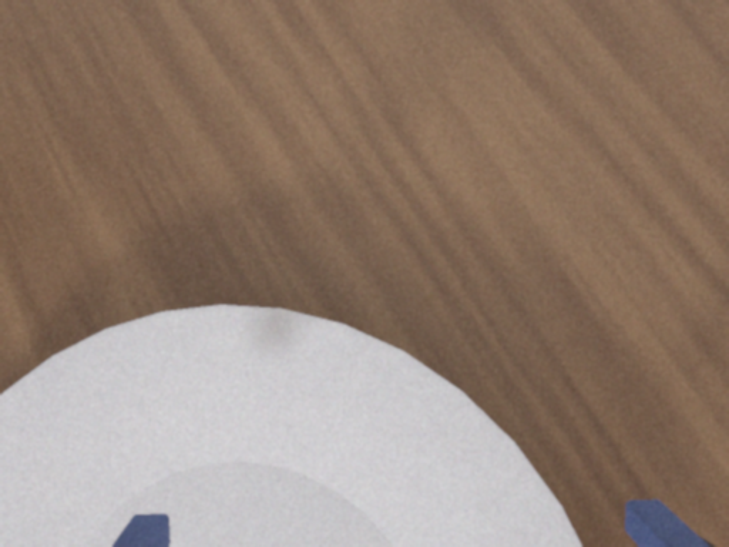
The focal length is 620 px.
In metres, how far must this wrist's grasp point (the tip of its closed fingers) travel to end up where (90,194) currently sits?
0.150

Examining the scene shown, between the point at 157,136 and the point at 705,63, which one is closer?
the point at 705,63

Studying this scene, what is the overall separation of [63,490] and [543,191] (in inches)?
6.64

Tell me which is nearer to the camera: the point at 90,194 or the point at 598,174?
the point at 598,174

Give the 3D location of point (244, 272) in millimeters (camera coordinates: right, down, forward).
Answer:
(-38, 0, 199)

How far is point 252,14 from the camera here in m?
0.216

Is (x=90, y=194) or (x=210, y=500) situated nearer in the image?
(x=210, y=500)

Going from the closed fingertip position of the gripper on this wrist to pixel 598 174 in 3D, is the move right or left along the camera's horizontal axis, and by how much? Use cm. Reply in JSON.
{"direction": "right", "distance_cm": 6.2}

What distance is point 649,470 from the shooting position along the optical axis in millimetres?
168

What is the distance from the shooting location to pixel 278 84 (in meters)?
0.209

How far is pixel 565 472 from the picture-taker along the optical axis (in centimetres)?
17.1

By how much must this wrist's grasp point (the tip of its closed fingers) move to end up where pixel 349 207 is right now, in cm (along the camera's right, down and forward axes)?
(-1.3, -7.8, 5.3)

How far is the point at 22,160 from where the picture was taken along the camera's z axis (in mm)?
221

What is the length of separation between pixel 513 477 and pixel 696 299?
0.242 feet

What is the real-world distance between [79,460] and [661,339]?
0.172 meters

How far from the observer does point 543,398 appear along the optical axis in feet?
0.577

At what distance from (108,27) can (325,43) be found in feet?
0.269

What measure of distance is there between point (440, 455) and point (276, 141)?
0.366ft

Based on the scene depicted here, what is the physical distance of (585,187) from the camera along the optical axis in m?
0.185

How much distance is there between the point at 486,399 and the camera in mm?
178

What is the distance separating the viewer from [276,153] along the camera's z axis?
204mm

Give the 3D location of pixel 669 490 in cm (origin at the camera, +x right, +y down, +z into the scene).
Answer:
(8.1, 5.8, 16.6)

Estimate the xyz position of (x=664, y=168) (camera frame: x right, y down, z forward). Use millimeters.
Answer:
(88, -31, 182)
